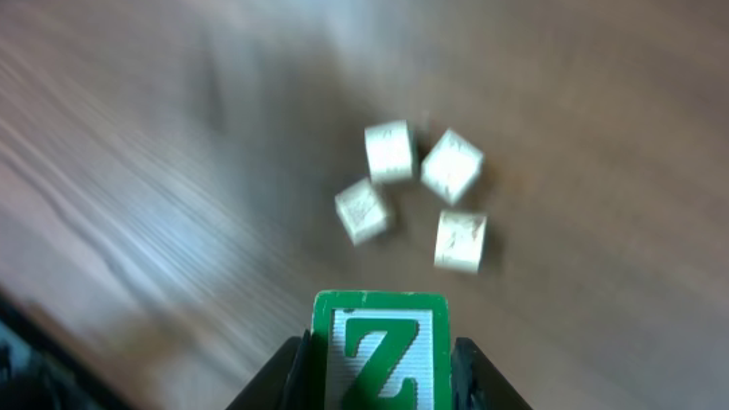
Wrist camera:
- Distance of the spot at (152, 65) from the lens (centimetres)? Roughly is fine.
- I'd say 40 centimetres.
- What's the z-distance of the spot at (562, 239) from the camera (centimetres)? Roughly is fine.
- I'd say 30 centimetres.
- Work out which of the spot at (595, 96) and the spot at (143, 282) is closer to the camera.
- It looks like the spot at (595, 96) is nearer.
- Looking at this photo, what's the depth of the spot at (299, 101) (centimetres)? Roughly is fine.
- Approximately 36 centimetres.
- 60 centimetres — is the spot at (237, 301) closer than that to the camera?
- Yes
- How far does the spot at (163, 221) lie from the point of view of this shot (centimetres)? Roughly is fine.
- Approximately 40 centimetres.
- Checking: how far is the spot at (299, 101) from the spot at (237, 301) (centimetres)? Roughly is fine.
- Straight line: 18 centimetres.
